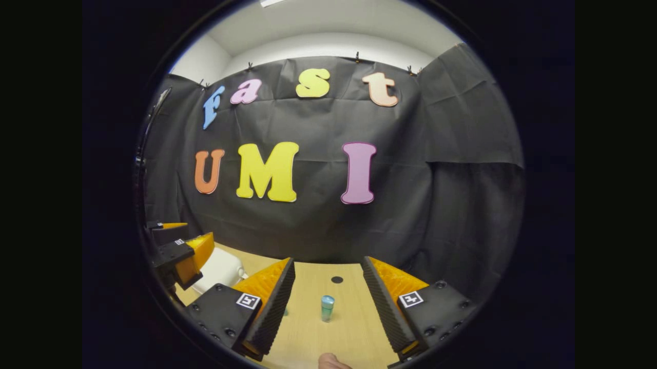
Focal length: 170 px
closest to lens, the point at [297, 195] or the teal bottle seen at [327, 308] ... The teal bottle seen at [327, 308]
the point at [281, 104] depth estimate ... 74.0 centimetres
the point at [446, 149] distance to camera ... 65.9 centimetres
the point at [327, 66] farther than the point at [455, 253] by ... 14.8 centimetres
